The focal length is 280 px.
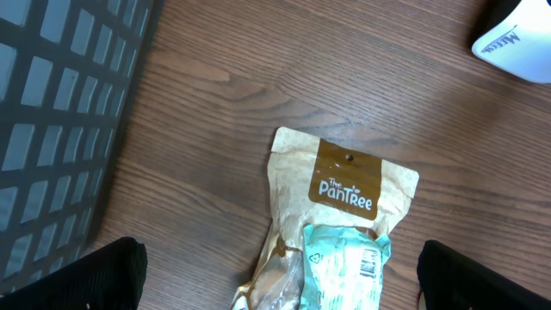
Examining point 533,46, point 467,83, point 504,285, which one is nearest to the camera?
point 504,285

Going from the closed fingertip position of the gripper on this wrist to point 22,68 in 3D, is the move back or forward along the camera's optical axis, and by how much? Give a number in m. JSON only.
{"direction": "forward", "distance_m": 0.040}

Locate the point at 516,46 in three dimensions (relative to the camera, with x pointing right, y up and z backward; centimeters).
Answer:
(21.5, 9.7, -24.7)

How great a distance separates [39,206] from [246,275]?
19.3 cm

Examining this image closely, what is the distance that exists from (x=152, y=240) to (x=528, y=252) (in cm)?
39.5

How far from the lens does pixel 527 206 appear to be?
0.949ft

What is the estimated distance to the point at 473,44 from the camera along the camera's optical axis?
0.266m

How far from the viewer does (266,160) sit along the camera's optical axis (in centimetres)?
29.0

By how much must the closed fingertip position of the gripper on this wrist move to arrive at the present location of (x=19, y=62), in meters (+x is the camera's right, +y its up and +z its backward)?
(-0.122, 0.078, -0.038)

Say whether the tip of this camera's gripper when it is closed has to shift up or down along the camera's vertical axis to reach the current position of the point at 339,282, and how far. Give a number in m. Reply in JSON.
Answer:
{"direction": "down", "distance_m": 0.072}

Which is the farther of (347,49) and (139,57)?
(347,49)

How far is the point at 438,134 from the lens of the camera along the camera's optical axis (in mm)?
287

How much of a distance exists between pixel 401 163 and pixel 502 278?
0.767 feet

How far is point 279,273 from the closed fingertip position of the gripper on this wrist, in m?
0.174

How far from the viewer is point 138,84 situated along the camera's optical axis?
282 millimetres

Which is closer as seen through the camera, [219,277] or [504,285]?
[504,285]

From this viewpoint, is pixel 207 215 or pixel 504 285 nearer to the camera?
pixel 504 285

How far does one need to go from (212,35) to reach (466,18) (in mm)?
260

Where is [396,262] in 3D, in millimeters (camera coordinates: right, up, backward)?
(127, -112, -293)

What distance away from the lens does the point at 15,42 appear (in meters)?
0.128

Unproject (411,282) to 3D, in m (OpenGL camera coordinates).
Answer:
(0.144, -0.135, -0.294)

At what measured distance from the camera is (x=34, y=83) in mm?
144

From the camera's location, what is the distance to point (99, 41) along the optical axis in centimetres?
18.9

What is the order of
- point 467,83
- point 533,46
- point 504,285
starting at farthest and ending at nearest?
point 467,83 → point 533,46 → point 504,285

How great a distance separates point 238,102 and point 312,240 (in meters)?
0.153

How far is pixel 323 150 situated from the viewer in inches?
10.67

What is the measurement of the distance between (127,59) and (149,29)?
0.047m
